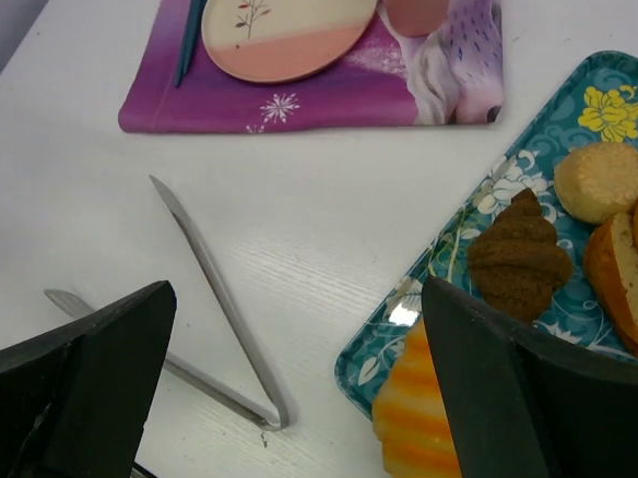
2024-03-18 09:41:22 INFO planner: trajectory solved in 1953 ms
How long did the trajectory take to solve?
1953 ms
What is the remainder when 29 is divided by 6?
The remainder is 5.
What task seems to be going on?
A robot gripper seems to be reaching for the tongs, perhaps to serve food.
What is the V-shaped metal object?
A pair of tongs
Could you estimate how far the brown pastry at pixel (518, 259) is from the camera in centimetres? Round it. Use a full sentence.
From the viewpoint of this photo, the brown pastry at pixel (518, 259) is 30 cm away.
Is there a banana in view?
No
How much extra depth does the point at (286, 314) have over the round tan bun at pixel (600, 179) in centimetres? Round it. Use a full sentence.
The camera's distance to the point at (286, 314) is greater than its distance to the round tan bun at pixel (600, 179) by 7 cm.
